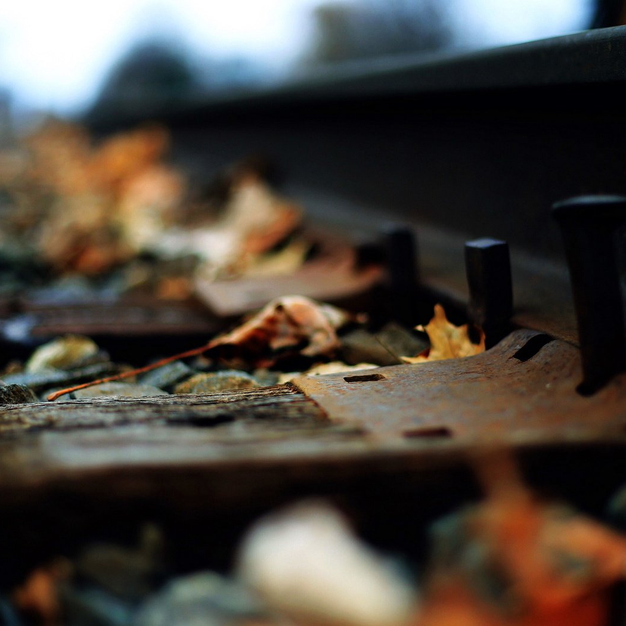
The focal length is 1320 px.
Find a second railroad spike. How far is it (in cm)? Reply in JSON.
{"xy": [597, 281], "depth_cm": 46.1}
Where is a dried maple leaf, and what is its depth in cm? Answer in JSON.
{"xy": [263, 335], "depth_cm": 61.9}
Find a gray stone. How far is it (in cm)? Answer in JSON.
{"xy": [61, 377], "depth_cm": 58.9}
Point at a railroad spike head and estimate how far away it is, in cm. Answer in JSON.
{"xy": [489, 287], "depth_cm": 55.5}
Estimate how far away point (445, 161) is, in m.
0.769
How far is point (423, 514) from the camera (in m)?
0.419
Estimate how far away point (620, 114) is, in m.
0.568
